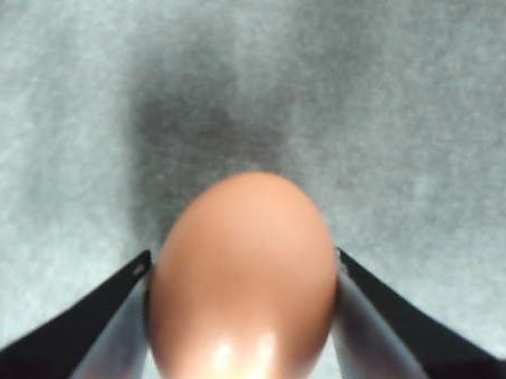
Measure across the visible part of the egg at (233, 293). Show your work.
Real size ≈ 4.2 cm
Endpoints: (148, 311), (336, 273)
Size in pixels = sqrt((336 - 148)^2 + (311 - 273)^2) = 192 px
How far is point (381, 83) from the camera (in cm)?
13.4
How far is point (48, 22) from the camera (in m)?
0.131
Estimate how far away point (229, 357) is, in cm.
9.3
